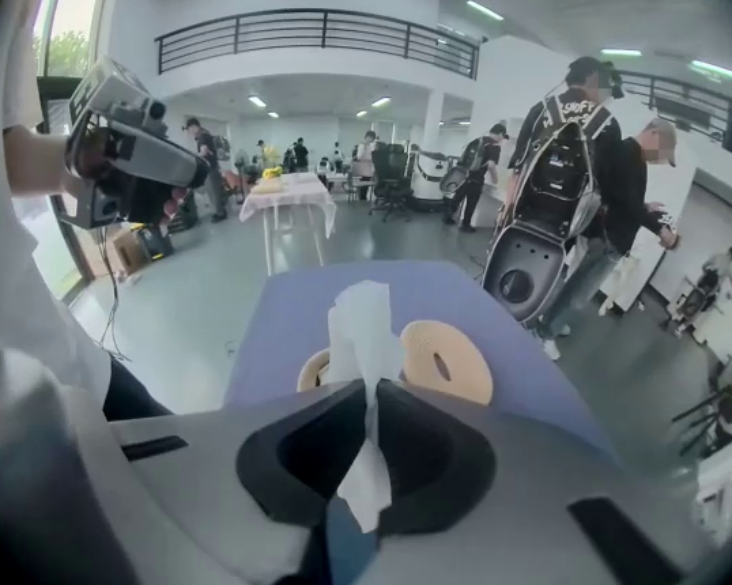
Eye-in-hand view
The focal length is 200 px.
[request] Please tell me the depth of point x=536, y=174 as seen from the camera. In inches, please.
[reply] 23.2 in
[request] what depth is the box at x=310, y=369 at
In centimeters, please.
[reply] 27.6 cm
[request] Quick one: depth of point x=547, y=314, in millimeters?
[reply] 1187 mm
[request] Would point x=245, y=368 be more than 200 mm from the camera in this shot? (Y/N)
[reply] Y
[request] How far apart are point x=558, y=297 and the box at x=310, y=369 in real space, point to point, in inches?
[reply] 64.4 in
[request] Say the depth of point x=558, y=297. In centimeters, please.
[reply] 109.4 cm
